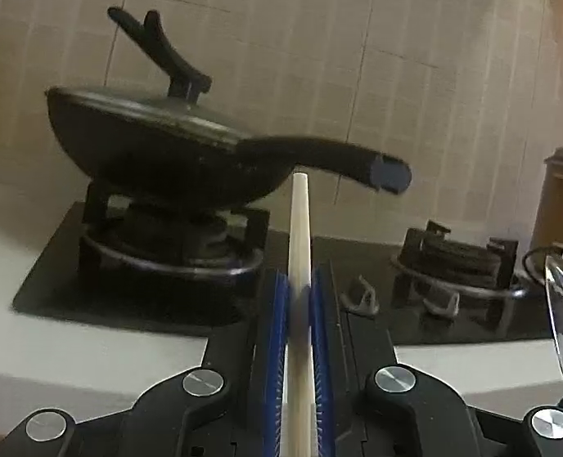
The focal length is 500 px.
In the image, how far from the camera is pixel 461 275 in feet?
2.222

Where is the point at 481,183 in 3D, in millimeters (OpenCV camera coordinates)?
(433, -90, 1030)

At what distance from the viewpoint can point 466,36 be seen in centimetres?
94.2

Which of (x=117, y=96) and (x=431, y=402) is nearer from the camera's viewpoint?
(x=431, y=402)

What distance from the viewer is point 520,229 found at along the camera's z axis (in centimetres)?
109.3

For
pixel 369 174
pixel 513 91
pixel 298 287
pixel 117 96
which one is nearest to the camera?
pixel 298 287

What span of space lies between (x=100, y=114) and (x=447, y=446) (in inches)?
17.58

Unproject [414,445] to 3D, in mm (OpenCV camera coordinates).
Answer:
(20, 34, 70)

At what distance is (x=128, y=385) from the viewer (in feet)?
0.958

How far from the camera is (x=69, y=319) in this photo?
355 mm

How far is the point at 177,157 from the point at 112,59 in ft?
1.403

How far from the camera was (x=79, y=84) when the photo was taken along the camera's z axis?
2.521ft

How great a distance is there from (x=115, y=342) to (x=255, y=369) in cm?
28.1

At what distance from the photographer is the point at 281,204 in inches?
34.86

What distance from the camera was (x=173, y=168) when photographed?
464 mm

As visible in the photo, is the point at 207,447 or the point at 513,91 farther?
the point at 513,91

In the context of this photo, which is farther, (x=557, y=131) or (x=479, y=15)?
(x=557, y=131)

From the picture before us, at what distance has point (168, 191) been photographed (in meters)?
0.496

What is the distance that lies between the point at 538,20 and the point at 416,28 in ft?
1.147

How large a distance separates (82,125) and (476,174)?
833 mm

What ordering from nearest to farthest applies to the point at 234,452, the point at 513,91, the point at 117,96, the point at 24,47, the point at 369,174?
the point at 234,452 → the point at 369,174 → the point at 117,96 → the point at 24,47 → the point at 513,91

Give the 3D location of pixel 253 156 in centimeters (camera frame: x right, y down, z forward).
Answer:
(-2.4, -6.1, 42.8)

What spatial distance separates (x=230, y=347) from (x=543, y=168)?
1.173 m
